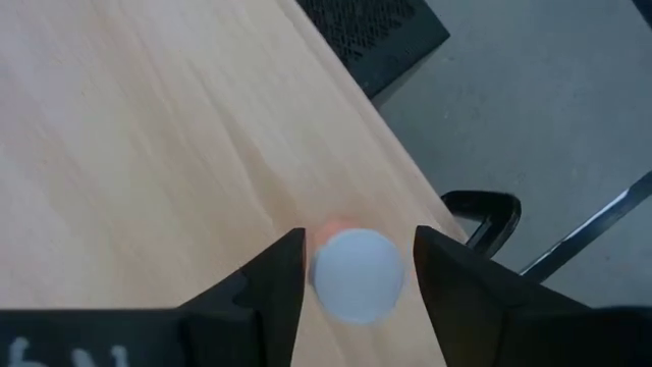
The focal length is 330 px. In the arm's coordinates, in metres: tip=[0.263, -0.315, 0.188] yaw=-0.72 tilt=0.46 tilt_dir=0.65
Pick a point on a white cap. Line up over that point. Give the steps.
White cap: at (321, 280)
Going straight down, the gripper lands at: (362, 242)
Gap right in the image: about -0.014 m
Gap up in the image: about -0.008 m
Image right, in the arm's axes = (cos(yaw), sin(yaw)) = (cos(-0.72), sin(-0.72)) = (0.752, -0.659)
Image up, in the arm's axes = (-sin(yaw), cos(yaw)) = (0.659, 0.752)
Move = gap right * image right + gap up * image up = -0.014 * (0.752, -0.659) + (-0.008) * (0.659, 0.752) = (-0.016, 0.003) m
New position = tip + move = (0.263, -0.315) + (-0.016, 0.003) = (0.247, -0.312) m
Distance to move = sqrt((-0.016)^2 + 0.003^2) = 0.016 m
Lined up before moving (within 0.02 m)? 0.016 < 0.02, so yes
